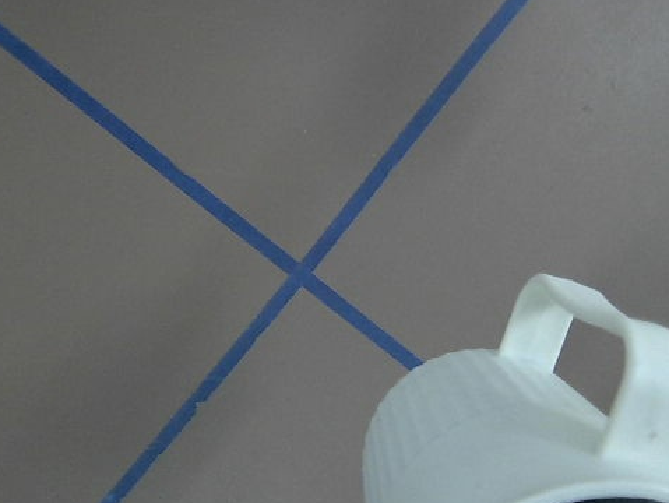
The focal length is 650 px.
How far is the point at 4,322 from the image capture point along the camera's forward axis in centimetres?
38.5

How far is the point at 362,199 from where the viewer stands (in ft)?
1.28

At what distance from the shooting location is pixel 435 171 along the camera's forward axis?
1.283ft

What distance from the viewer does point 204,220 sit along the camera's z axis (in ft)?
1.26

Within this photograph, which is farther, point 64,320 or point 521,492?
point 64,320

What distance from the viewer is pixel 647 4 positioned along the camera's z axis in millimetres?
386

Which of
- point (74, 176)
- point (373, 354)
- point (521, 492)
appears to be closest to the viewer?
point (521, 492)

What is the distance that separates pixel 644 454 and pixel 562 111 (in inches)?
11.32

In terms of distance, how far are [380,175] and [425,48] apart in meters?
0.08

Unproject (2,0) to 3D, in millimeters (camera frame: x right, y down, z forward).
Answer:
(-185, -140, 363)

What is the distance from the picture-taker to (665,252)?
1.336 feet

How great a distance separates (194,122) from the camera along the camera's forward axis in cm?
37.8

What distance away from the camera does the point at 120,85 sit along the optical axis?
14.67 inches

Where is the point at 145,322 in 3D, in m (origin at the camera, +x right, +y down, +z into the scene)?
(-0.113, 0.042, 0.391)

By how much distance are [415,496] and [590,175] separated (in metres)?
0.30

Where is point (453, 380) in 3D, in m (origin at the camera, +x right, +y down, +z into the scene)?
(0.034, 0.037, 0.186)

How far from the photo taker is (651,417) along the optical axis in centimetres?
14.2

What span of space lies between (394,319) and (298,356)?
64mm

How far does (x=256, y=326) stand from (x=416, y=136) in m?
0.15

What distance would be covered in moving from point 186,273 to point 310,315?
79 mm

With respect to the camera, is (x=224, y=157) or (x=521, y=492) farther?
(x=224, y=157)

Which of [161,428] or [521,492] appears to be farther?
[161,428]

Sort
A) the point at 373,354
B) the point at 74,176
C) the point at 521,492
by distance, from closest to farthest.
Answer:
the point at 521,492 → the point at 74,176 → the point at 373,354
